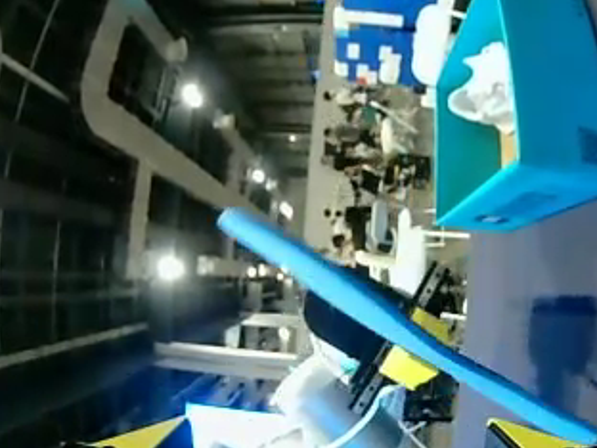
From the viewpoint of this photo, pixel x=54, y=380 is 437 cm away.
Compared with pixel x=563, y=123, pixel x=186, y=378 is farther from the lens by 592 cm.
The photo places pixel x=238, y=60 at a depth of 727 cm.
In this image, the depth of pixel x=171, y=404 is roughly 610 cm.
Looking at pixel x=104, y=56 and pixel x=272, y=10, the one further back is pixel x=272, y=10.
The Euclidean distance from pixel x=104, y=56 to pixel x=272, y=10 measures 310 cm.
